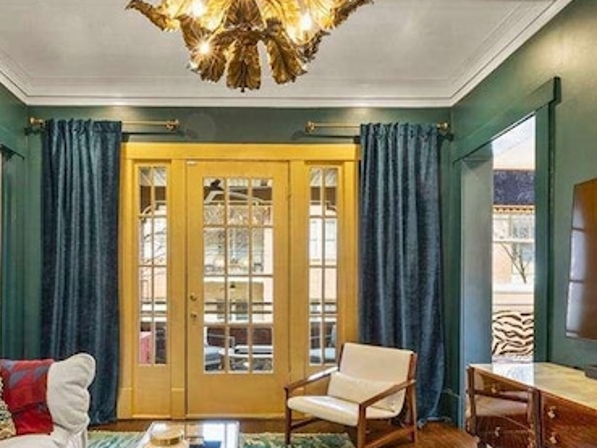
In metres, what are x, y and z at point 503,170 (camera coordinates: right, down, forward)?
(2.70, -0.69, 7.27)

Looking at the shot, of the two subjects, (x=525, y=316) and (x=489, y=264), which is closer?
(x=489, y=264)

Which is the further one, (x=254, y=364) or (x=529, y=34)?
(x=254, y=364)

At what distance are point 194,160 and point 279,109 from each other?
0.86 m

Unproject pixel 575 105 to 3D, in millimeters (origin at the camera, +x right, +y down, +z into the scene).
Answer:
(1470, -623, 2989)

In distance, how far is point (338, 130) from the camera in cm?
462

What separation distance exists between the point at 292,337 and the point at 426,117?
7.37 ft

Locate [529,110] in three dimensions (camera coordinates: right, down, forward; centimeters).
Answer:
(140, -68, 338)

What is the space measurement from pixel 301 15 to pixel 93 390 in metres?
3.40

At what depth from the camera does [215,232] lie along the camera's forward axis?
450 cm

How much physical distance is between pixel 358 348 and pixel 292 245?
105 cm

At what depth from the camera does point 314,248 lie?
459cm

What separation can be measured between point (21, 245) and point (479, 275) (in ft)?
12.6

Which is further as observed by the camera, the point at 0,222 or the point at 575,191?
the point at 0,222

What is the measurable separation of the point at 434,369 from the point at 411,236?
1.12 metres

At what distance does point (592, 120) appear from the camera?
9.29 feet

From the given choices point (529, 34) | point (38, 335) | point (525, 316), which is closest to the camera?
point (529, 34)

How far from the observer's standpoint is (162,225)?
448 cm

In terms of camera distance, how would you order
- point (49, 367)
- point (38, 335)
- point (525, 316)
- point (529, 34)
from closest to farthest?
point (49, 367) → point (529, 34) → point (38, 335) → point (525, 316)

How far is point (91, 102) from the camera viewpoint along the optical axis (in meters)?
4.44

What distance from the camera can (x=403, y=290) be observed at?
4384 mm

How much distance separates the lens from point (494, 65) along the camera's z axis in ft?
12.9

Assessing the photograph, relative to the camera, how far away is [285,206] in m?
4.55
